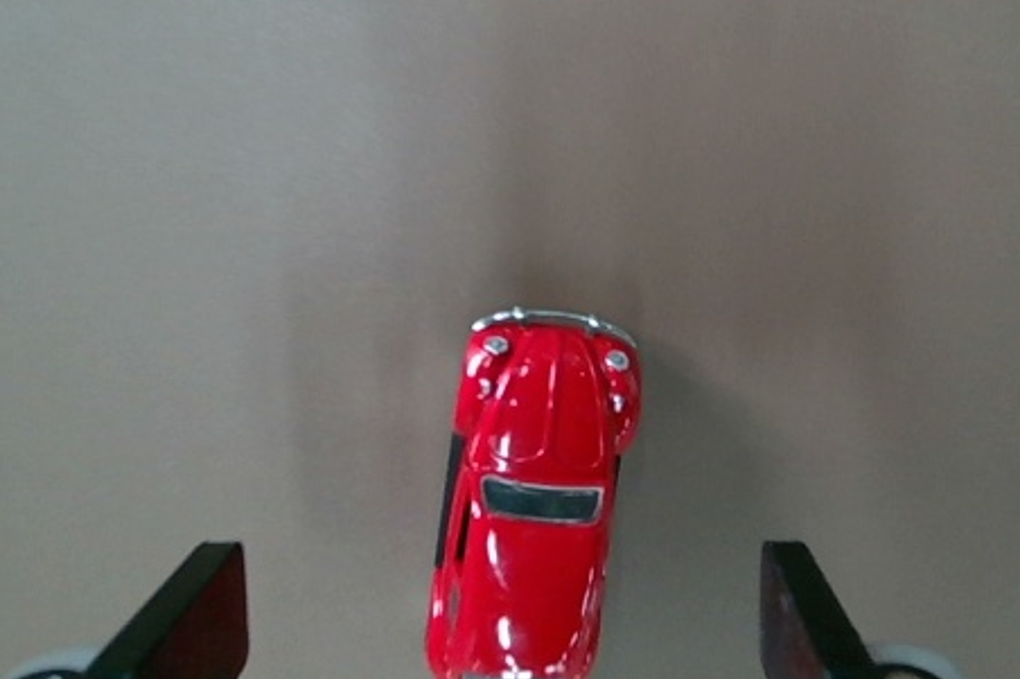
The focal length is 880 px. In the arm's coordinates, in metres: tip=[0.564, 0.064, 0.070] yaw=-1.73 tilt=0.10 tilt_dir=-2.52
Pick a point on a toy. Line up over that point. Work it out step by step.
Toy: at (533, 513)
Going straight down, the gripper lands at: (503, 478)
Offset right in the image ≈ 0.006 m
Offset up in the image ≈ -0.008 m
Image right, in the arm's axes = (cos(yaw), sin(yaw)) = (cos(-1.73), sin(-1.73)) = (-0.159, -0.987)
Image up, in the arm's axes = (-sin(yaw), cos(yaw)) = (0.987, -0.159)
Move = offset right × image right + offset up × image up = 0.006 × (-0.159, -0.987) + (-0.008) × (0.987, -0.159) = (-0.009, -0.005) m
New position = tip + move = (0.564, 0.064) + (-0.009, -0.005) = (0.555, 0.059) m
Length of the move = √((-0.009)² + (-0.005)²) = 0.010 m
Lined up already (within 0.02 m)? 0.010 < 0.02, so yes
